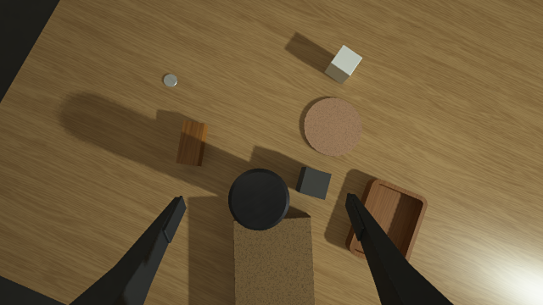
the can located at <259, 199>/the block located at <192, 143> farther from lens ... the block
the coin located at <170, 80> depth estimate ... 14.2 in
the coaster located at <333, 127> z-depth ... 14.4 in
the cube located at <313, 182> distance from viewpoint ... 12.7 in
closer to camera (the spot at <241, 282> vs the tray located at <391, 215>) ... the spot at <241, 282>
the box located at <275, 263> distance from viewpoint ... 12.4 in
